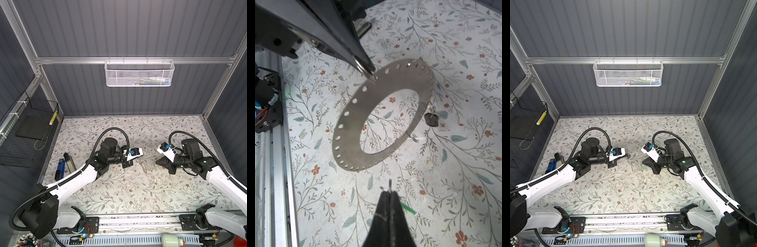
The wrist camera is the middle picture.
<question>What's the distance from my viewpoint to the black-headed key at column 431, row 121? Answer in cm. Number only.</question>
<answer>29.7</answer>
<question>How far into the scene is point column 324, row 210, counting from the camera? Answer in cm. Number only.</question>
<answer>27.2</answer>
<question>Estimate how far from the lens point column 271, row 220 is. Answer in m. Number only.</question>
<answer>0.289</answer>
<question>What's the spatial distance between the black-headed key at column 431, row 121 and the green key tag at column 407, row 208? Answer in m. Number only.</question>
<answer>0.168</answer>
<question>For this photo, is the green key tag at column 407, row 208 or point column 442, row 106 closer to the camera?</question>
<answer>green key tag at column 407, row 208</answer>
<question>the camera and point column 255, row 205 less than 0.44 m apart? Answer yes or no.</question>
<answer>yes</answer>
